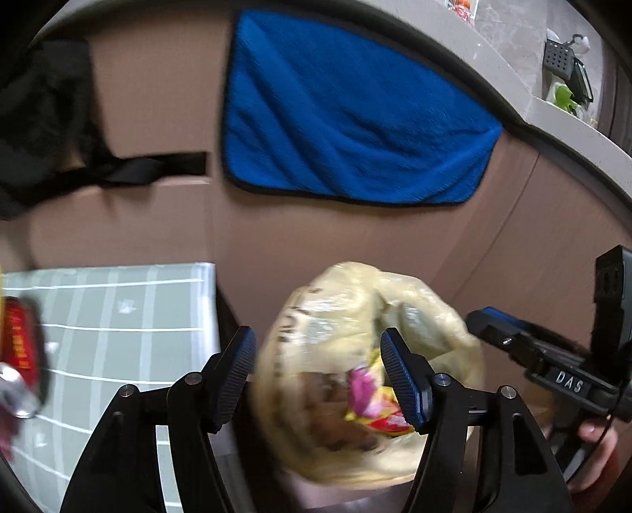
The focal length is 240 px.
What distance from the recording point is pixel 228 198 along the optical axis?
8.51 inches

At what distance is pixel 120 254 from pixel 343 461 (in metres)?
0.292

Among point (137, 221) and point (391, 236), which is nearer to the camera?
point (137, 221)

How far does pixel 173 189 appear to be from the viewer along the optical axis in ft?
0.621

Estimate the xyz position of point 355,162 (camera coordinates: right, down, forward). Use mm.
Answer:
(38, -103, 222)

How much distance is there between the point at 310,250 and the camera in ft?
0.968

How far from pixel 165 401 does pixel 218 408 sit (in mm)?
21

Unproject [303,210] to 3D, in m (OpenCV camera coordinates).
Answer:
(-0.014, -0.059, 0.253)

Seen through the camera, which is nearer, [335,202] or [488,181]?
[335,202]

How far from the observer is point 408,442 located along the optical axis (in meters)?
0.142

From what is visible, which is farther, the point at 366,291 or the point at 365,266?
the point at 365,266

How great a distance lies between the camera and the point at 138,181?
0.164m

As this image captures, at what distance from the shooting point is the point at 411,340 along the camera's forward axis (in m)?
0.290

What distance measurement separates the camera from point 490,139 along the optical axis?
241 millimetres

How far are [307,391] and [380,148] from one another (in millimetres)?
232

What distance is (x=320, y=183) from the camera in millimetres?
227

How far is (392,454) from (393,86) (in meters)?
0.311

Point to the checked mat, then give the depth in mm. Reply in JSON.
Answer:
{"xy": [119, 315], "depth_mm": 169}
